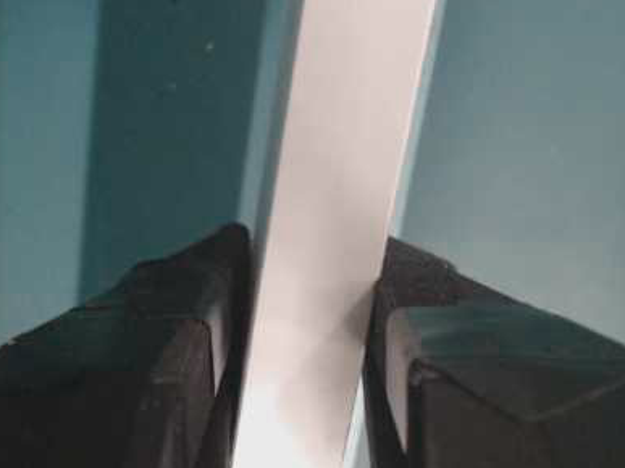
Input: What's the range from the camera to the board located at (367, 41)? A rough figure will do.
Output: Roughly 12 cm.
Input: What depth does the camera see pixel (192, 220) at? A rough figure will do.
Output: Roughly 21 cm.
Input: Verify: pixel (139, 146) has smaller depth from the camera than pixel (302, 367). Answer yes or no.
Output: No.
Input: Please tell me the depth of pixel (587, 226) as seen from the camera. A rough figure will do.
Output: Roughly 21 cm.
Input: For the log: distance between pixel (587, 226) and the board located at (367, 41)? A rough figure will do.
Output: Roughly 11 cm.
